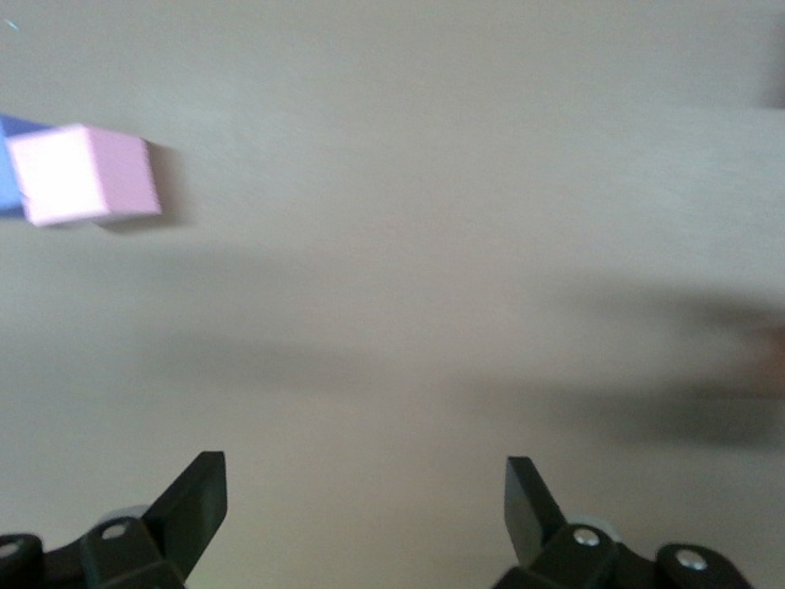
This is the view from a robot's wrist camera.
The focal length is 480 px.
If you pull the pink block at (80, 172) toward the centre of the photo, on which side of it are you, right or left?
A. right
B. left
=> A. right
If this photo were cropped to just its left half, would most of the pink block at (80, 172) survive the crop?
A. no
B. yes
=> B. yes
